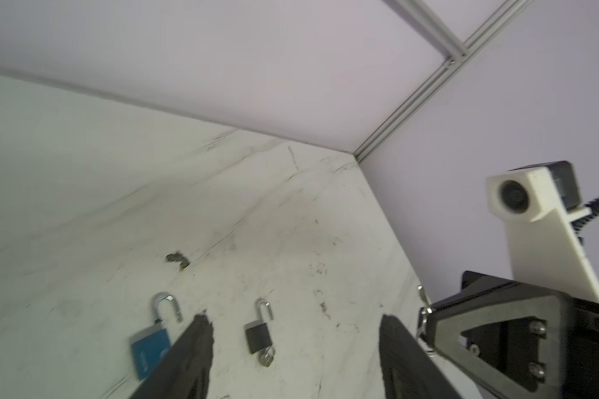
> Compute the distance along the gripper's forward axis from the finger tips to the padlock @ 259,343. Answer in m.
roughly 0.189 meters
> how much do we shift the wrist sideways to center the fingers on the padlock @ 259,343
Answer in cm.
5.0 centimeters to the left
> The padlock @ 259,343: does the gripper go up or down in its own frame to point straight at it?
down
